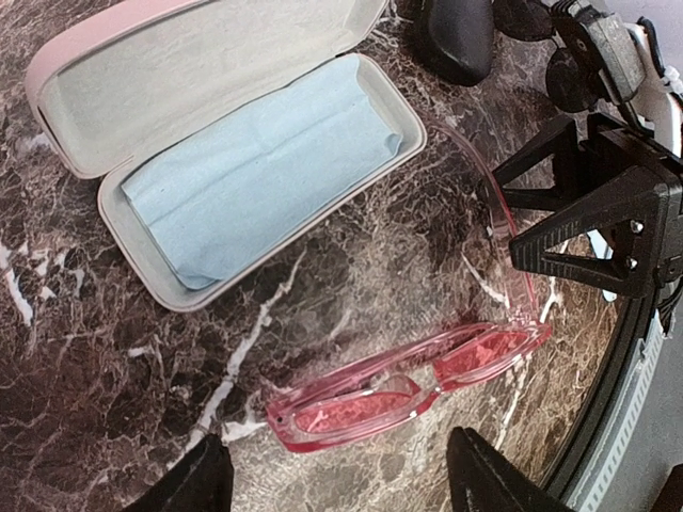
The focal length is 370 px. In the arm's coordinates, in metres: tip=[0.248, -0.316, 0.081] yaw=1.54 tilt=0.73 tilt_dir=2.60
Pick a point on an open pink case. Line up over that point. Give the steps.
Open pink case: at (181, 75)
Going straight down, the gripper lands at: (279, 408)
Gap right in the picture: about -0.053 m
Gap up in the picture: about 0.133 m
Picture right, in the arm's axes = (cos(yaw), sin(yaw)) = (cos(1.54), sin(1.54)) = (0.031, 1.000)
Picture up, in the arm's axes = (-sin(yaw), cos(yaw)) = (-1.000, 0.031)
Move = gap right * picture right + gap up * picture up = -0.053 * (0.031, 1.000) + 0.133 * (-1.000, 0.031) = (-0.135, -0.049) m
Target = tip + move = (0.248, -0.316) + (-0.135, -0.049) = (0.113, -0.365) m
Length of the move = sqrt((-0.135)^2 + (-0.049)^2) = 0.144 m
Lined up to begin with (within 0.02 m)? 0.144 >= 0.02, so no
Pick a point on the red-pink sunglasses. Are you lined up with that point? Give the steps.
Red-pink sunglasses: at (411, 385)
Going straight down, the gripper lands at: (279, 408)
Gap right in the picture: about 0.069 m
Gap up in the picture: about 0.005 m
Picture right, in the arm's axes = (cos(yaw), sin(yaw)) = (cos(1.54), sin(1.54)) = (0.031, 1.000)
Picture up, in the arm's axes = (-sin(yaw), cos(yaw)) = (-1.000, 0.031)
Move = gap right * picture right + gap up * picture up = 0.069 * (0.031, 1.000) + 0.005 * (-1.000, 0.031) = (-0.003, 0.069) m
Target = tip + move = (0.248, -0.316) + (-0.003, 0.069) = (0.245, -0.247) m
Length of the move = sqrt((-0.003)^2 + 0.069^2) = 0.069 m
Lined up (within 0.02 m)? 0.069 >= 0.02, so no
